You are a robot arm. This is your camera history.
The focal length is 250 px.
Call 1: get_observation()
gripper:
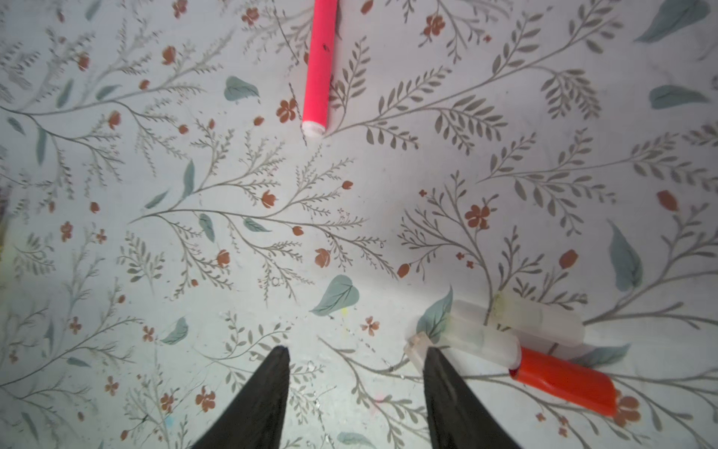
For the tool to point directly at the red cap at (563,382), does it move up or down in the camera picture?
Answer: Go down to aim at the red cap at (563,382).
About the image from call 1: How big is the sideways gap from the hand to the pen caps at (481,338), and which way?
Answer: Close to 67 mm right.
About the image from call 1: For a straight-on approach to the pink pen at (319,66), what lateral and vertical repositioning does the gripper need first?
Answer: Move the gripper 22 mm left and 97 mm up.
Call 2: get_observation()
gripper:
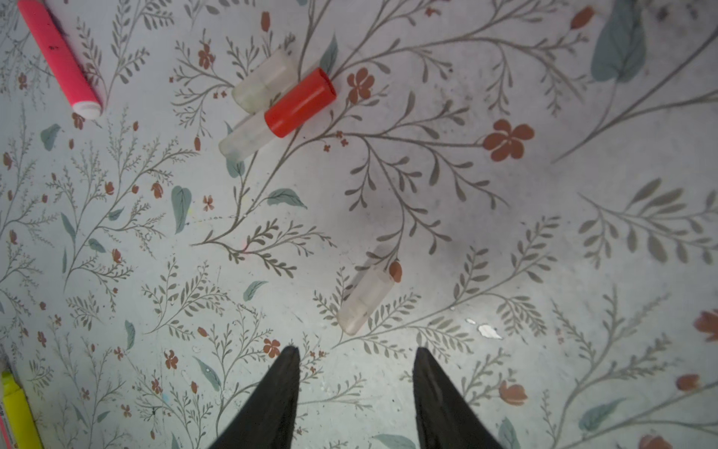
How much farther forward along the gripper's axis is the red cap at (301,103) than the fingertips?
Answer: 77 mm along the approach axis.
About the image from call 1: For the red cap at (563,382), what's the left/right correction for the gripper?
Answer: About 96 mm right.
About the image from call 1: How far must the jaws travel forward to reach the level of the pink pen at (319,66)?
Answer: It's 122 mm.
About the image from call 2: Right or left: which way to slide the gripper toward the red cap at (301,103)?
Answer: I'd say left.
